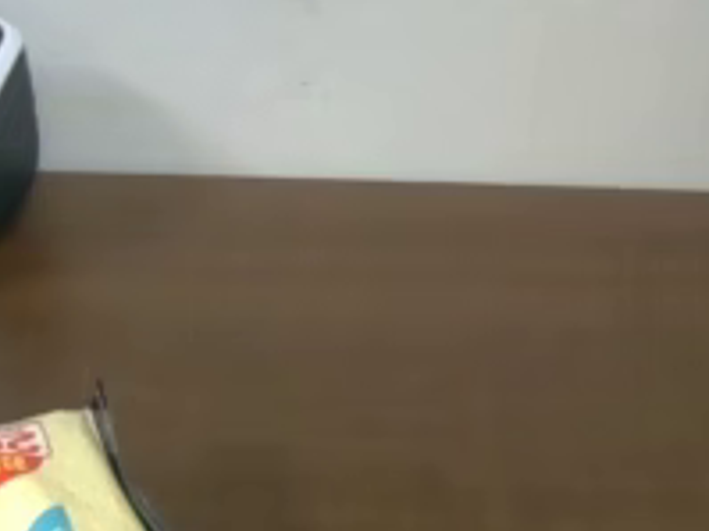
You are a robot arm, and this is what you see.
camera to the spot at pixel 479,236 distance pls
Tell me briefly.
Approximately 22.3 inches.

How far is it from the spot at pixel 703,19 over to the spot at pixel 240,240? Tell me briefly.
approx 10.1 inches

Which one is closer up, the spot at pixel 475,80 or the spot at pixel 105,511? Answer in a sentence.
The nearer one is the spot at pixel 105,511.

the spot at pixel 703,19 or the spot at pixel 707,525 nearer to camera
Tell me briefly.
Looks like the spot at pixel 707,525.

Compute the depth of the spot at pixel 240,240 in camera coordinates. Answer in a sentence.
It's about 22.4 inches away.

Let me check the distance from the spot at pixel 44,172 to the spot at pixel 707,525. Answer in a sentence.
It's about 16.4 inches.

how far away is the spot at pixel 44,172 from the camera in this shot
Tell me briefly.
Somewhere near 25.5 inches.

